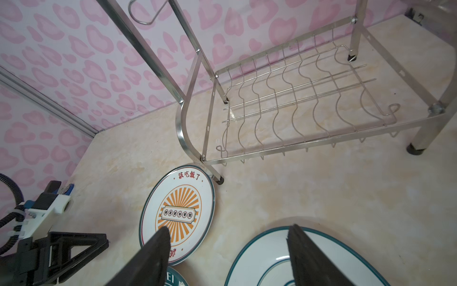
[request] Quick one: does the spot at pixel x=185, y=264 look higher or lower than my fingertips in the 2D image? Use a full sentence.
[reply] In the 2D image, the spot at pixel x=185, y=264 appears lower than the fingertips.
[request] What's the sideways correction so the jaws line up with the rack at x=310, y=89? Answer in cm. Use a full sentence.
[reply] To be in line with the rack at x=310, y=89, the fingertips should slide 19.4 cm to the right.
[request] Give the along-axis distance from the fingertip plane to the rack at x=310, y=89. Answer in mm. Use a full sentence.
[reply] Projected onto the approach axis, the distance from the fingertips to the rack at x=310, y=89 comes to 312 mm.
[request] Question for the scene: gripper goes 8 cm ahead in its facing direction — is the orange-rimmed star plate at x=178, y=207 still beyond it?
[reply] Yep.
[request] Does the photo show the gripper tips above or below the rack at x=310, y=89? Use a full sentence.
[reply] In the photo, the gripper tips are below the rack at x=310, y=89.
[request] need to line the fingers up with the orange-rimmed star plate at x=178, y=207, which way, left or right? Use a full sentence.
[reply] Relative to the end effector, the orange-rimmed star plate at x=178, y=207 falls on the left.
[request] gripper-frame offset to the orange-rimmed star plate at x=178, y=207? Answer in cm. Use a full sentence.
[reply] The TCP reaches the orange-rimmed star plate at x=178, y=207 after a tool-frame translation of 10.0 cm to the left, 17.9 cm down and 18.6 cm forward.
